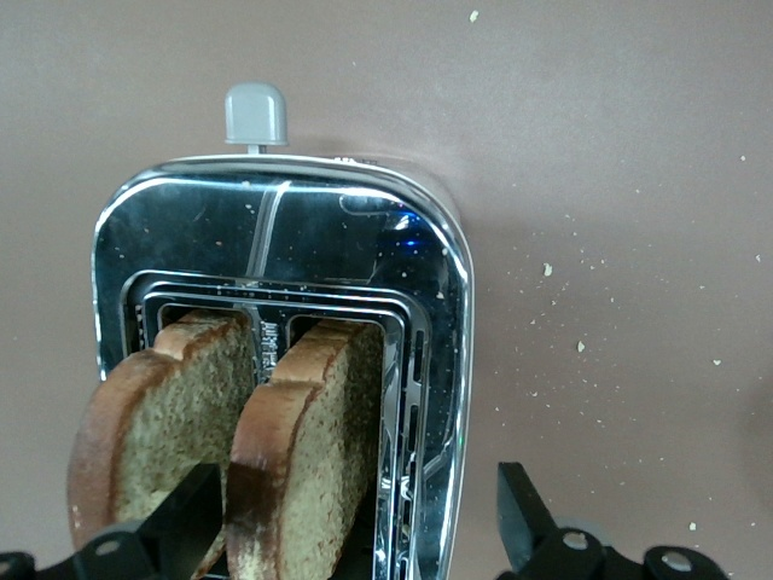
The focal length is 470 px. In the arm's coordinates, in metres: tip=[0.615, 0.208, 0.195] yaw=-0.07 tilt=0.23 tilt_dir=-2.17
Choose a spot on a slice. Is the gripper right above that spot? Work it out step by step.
Slice: pixel (302, 471)
Where the gripper would land: (371, 432)
Offset right in the picture ≈ -0.018 m
Offset up in the picture ≈ 0.006 m, ignoring height (the point only appears below the landing spot because of the viewpoint)
Picture right, in the arm's axes = (cos(yaw), sin(yaw)) = (cos(-0.07), sin(-0.07)) = (0.998, -0.070)
Picture up, in the arm's axes = (-sin(yaw), cos(yaw)) = (0.070, 0.998)
Move = offset right * picture right + offset up * picture up = -0.018 * (0.998, -0.070) + 0.006 * (0.070, 0.998) = (-0.018, 0.007) m
Goal = tip + move = (0.615, 0.208) + (-0.018, 0.007) = (0.597, 0.215) m
Length of the move = sqrt((-0.018)^2 + 0.007^2) = 0.019 m
Lined up (within 0.02 m)? 0.019 < 0.02, so yes
